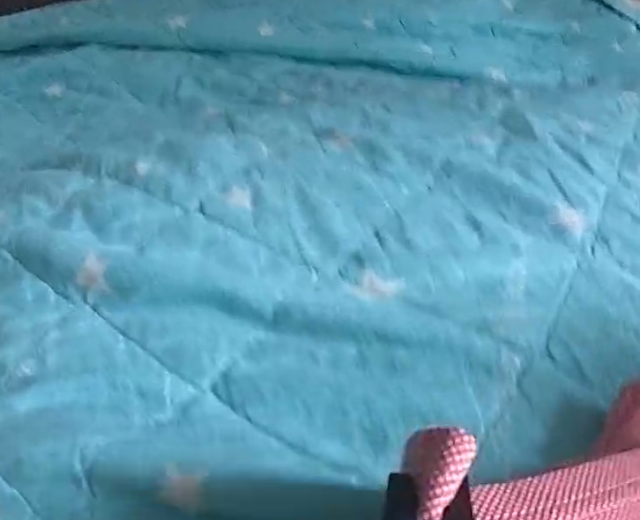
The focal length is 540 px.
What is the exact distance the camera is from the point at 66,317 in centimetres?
25.4

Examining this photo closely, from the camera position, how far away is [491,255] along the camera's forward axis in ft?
0.857

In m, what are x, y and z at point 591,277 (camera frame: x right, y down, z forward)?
(0.134, 0.005, 0.246)

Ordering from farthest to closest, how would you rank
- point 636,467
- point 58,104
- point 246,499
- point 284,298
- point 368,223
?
point 58,104 > point 368,223 > point 284,298 > point 246,499 > point 636,467

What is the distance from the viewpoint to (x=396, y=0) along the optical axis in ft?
2.219

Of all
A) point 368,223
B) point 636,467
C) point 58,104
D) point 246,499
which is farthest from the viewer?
point 58,104

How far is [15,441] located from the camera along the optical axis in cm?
19.9

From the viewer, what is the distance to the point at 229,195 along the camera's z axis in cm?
31.8

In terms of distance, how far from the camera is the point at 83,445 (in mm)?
191

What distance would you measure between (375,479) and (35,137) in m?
0.576

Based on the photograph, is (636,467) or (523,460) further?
(523,460)

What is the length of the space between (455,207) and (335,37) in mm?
425

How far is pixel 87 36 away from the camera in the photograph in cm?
64.1

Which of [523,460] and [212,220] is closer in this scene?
[523,460]

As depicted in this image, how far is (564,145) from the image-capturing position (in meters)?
0.358

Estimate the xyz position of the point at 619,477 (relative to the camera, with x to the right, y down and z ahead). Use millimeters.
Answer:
(88, 63, 133)

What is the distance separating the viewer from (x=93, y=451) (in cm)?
18.9

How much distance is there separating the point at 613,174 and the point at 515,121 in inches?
3.54

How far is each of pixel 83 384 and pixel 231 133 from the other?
226 mm

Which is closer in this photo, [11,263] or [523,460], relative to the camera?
[523,460]

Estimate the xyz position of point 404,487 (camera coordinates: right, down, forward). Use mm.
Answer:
(17, 47, 104)

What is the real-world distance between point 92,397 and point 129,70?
520 millimetres
